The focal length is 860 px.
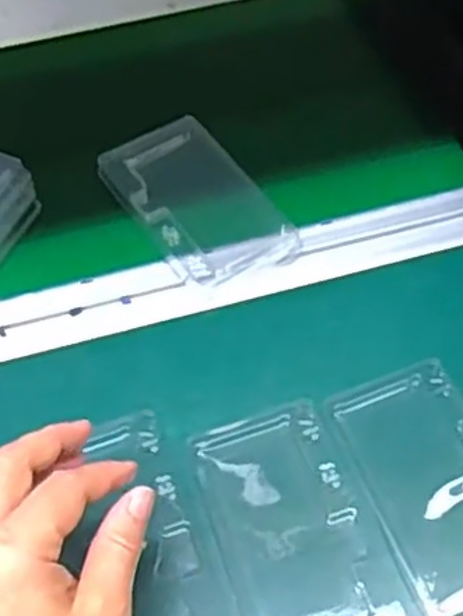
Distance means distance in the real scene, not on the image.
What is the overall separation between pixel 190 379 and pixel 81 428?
0.10m

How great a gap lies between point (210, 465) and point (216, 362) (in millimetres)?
65

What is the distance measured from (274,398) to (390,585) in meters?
0.12

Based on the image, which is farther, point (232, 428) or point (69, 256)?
point (69, 256)

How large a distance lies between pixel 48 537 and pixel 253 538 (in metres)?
0.13

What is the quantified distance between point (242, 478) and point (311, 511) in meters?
0.04

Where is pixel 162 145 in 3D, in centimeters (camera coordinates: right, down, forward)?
(-4.4, -10.5, 56.8)

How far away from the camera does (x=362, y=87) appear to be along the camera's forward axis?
66.3 cm

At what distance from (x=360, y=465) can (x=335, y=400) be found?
0.04 m

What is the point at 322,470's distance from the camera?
0.44 metres

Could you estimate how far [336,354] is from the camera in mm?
480

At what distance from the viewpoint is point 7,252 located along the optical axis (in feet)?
1.76

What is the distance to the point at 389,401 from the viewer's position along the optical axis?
462mm

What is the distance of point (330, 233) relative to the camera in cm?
53.3

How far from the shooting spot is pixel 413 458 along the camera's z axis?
17.53 inches

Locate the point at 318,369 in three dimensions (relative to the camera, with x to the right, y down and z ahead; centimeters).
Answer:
(4.8, 3.5, 47.5)

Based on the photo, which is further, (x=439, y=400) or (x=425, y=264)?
(x=425, y=264)

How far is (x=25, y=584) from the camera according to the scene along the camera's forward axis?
0.32 metres

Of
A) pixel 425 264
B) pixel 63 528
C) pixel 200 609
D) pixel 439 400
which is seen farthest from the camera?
pixel 425 264

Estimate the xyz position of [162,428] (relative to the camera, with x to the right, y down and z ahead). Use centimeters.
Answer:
(-3.7, 6.5, 46.2)

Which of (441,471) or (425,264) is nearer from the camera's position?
(441,471)

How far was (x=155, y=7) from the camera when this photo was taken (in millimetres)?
384

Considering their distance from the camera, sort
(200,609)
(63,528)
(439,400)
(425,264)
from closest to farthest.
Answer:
(63,528) → (200,609) → (439,400) → (425,264)
